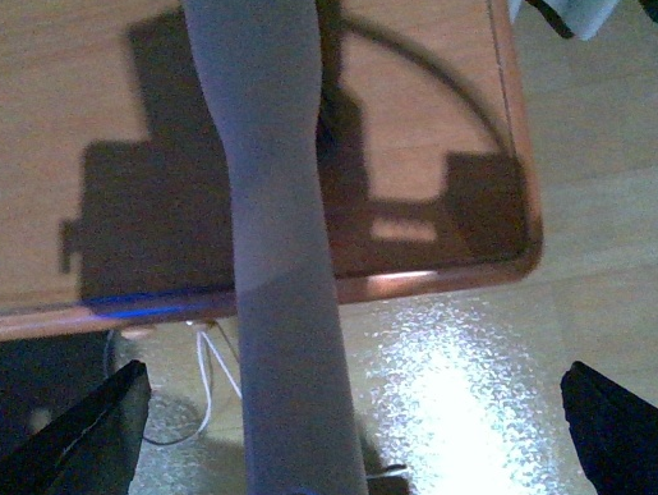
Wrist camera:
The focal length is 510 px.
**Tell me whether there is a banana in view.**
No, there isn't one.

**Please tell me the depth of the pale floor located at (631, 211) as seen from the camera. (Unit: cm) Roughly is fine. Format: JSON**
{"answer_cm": 73}

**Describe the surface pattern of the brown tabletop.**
It has a wood-grain pattern with dark shadows cast across it.

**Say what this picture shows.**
A long grey bar extends over the rounded corner of a brown wooden table, with a pale, shiny floor below and dark gripper tips at the lower left and right edges.

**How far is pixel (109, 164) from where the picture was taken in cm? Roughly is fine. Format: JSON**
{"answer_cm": 21}

